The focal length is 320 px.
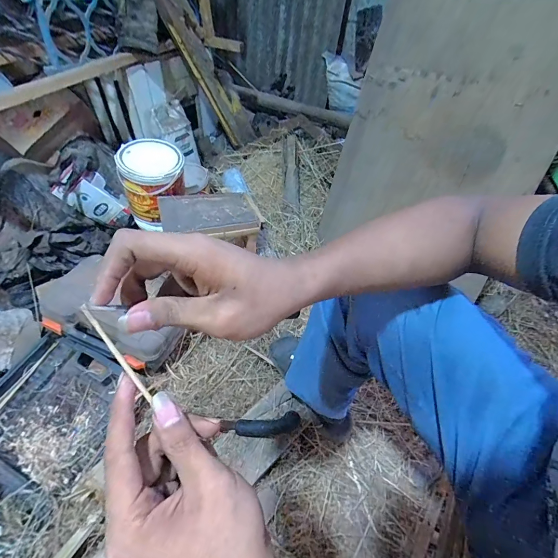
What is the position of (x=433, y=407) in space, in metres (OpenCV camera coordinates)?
(0.200, 0.167, 0.413)

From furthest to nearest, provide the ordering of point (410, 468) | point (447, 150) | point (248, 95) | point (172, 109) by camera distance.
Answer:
point (248, 95) → point (172, 109) → point (447, 150) → point (410, 468)

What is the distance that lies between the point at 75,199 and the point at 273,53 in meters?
1.236

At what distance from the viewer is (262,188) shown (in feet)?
3.988

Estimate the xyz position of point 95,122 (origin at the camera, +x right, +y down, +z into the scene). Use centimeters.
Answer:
(-75.3, -64.2, 130.6)

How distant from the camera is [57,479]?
66.8cm

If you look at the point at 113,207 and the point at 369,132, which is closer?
the point at 369,132

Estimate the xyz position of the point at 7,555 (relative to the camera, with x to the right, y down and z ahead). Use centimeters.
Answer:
(-48.8, 49.6, 57.0)

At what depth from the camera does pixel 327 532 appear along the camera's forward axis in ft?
2.185

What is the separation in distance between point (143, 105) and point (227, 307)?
1315mm

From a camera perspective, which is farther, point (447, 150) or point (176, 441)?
point (447, 150)

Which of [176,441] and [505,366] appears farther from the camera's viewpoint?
[505,366]

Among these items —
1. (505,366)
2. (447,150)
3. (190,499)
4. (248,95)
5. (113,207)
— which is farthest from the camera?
(248,95)

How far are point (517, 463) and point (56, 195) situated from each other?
1.319 meters

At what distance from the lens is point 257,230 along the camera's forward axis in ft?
2.899

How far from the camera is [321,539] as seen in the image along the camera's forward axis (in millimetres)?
654

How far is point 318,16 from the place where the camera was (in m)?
1.367

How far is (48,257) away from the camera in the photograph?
96.5cm

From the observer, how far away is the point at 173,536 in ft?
0.567

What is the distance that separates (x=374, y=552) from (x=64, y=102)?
5.477ft

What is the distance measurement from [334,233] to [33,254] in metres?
1.038

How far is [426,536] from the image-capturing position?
0.682 m

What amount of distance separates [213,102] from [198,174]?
1.158ft
